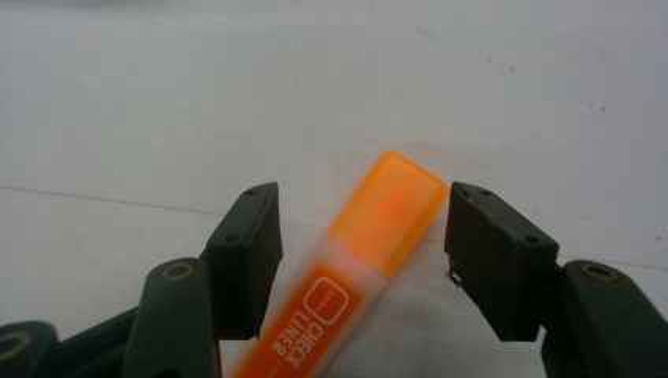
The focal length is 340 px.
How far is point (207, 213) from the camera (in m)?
0.138
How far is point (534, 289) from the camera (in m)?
0.069
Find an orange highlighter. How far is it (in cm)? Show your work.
Location: (352, 265)
Edge pixels: (309, 258), (372, 302)
Apparent size = sqrt((372 - 309)**2 + (302 - 258)**2) = 77 px
Real size ~ 2.4 cm
Depth = focal length * real size / apparent size = 340 * 2.4 / 77 = 10.6 cm
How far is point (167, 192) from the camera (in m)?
0.143
